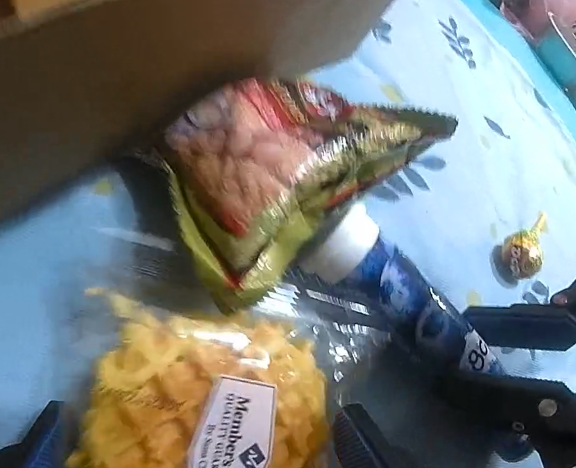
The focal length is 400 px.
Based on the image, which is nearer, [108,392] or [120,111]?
[108,392]

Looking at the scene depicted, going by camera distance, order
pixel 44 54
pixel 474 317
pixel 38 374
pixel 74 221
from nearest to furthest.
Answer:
pixel 44 54
pixel 38 374
pixel 74 221
pixel 474 317

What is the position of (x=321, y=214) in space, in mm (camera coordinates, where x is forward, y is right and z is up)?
(116, 10, 6)

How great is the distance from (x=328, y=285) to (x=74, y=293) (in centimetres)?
8.8

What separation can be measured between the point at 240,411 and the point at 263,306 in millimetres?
44

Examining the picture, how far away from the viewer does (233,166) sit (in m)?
0.107

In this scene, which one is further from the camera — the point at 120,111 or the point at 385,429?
the point at 385,429

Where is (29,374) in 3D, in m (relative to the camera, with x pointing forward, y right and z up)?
(0.099, -0.081, -0.043)

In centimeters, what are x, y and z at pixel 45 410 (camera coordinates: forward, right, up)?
(8.4, -6.5, -4.7)

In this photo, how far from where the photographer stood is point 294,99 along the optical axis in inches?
5.12

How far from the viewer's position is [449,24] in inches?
11.31

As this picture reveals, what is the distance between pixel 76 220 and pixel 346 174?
0.303 ft

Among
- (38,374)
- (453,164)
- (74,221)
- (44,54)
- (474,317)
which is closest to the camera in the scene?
(44,54)

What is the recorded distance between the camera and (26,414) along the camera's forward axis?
3.67 inches

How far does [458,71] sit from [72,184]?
0.865 ft

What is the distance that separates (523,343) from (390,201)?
0.285 feet

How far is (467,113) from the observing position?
0.238m

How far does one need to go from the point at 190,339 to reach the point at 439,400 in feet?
0.384

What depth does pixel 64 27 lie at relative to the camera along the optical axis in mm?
64

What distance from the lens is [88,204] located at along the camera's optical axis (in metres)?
0.129

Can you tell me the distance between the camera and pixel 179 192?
111 mm

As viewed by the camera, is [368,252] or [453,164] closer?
[368,252]

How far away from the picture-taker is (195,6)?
8.5 centimetres
